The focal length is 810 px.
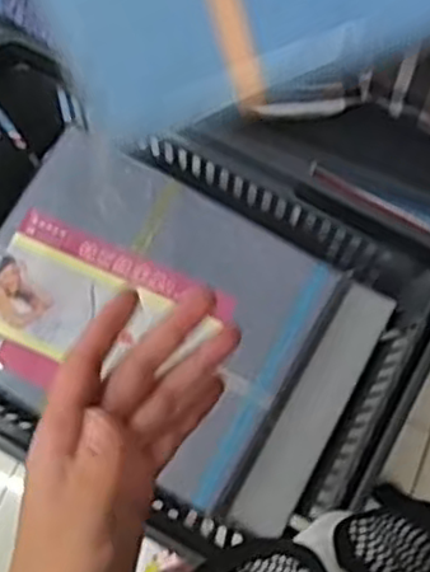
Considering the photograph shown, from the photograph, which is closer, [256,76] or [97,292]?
[256,76]

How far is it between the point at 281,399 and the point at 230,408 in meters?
0.052

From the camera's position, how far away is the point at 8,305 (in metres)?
0.715

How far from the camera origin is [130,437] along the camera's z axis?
1.180 ft

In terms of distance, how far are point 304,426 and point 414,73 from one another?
38.7 centimetres

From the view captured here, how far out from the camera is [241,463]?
2.321 feet

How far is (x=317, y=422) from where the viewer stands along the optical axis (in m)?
0.736

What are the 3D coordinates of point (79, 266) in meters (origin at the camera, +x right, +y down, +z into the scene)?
(-0.123, -0.018, 0.729)

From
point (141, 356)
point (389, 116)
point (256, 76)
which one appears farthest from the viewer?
point (389, 116)

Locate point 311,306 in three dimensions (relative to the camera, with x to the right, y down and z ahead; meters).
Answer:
(0.086, 0.019, 0.739)

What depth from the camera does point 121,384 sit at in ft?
1.146

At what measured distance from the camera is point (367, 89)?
0.879 m

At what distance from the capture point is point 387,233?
27.41 inches

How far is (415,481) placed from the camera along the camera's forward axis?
1.373 metres

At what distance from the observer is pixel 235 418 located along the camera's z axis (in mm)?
705

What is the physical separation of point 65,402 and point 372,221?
424 mm

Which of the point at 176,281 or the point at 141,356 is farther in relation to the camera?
the point at 176,281

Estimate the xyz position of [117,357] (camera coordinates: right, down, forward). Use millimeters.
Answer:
(-42, 31, 352)

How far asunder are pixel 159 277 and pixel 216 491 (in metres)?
0.192

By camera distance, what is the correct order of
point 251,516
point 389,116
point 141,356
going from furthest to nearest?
1. point 389,116
2. point 251,516
3. point 141,356

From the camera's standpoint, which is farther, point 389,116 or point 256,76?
point 389,116

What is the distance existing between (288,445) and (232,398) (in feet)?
0.232

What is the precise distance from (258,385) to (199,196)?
0.182m
